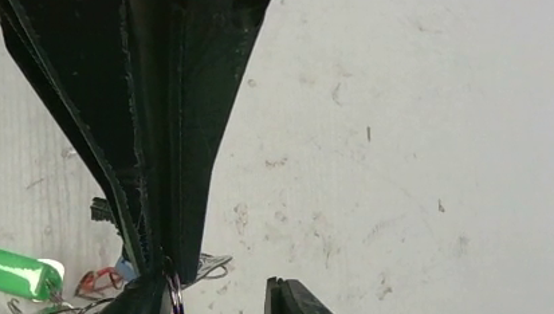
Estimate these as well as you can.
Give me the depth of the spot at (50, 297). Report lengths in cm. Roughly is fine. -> 32 cm
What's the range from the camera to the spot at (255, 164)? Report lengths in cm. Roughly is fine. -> 42 cm
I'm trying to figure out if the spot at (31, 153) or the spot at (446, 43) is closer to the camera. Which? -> the spot at (31, 153)
